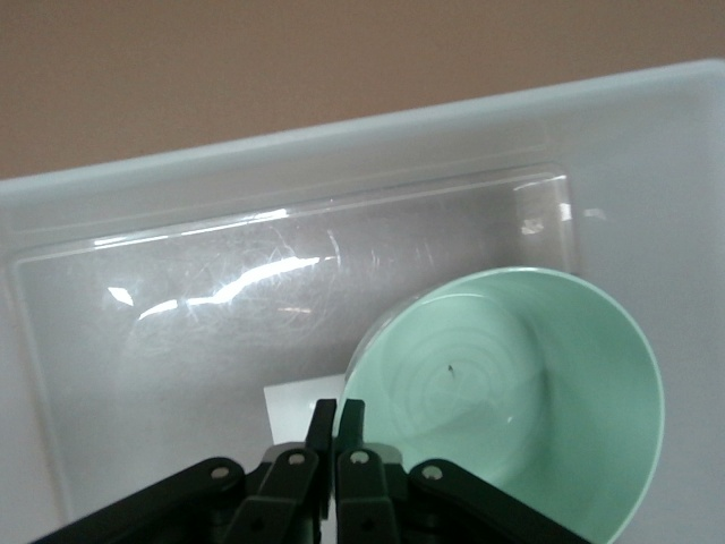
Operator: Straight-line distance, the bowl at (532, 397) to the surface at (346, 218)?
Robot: About 123 millimeters apart.
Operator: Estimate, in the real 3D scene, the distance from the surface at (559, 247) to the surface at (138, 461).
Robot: Somewhere around 253 millimeters.
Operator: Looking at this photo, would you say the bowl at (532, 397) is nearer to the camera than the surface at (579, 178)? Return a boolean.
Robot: True
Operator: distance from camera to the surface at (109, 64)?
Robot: The camera is 222 millimeters from the surface at (109, 64).
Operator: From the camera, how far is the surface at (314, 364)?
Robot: Its depth is about 233 millimeters.
